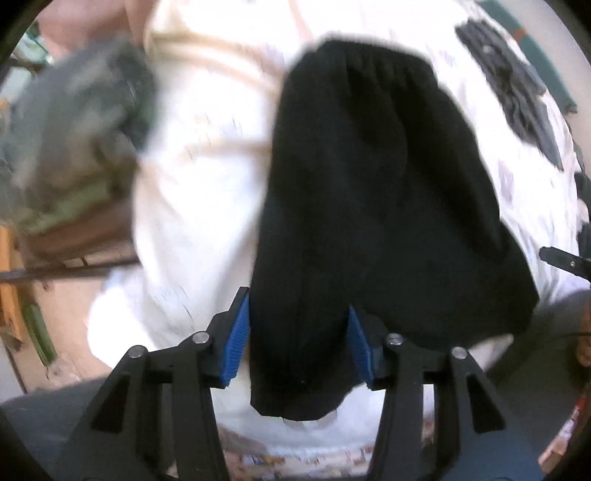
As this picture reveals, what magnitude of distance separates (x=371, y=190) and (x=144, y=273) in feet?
0.634

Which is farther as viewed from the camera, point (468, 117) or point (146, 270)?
point (468, 117)

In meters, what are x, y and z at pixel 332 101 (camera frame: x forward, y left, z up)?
(0.149, -0.028, 0.103)

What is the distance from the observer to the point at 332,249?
0.128 m

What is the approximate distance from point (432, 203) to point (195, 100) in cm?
23.5

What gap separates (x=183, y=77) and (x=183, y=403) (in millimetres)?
254

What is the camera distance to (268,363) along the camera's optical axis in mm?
115

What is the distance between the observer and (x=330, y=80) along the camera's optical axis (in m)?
0.150

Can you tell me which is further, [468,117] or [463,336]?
[468,117]

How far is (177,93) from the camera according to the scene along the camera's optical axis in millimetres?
166

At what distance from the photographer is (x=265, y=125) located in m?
0.184

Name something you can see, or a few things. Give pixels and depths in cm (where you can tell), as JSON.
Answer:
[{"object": "black pants", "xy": [369, 192], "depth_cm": 15.0}, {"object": "grey garment", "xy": [517, 88]}, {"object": "white bedsheet", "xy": [207, 155], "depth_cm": 17.0}]

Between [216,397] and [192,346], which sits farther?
[216,397]

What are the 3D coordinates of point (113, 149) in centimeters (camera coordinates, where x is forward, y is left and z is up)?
(15.1, 17.4, 8.3)

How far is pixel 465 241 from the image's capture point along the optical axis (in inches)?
7.01

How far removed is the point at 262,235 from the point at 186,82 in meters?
0.177

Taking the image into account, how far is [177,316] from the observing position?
160 mm

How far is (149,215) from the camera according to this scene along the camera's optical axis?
0.162 metres
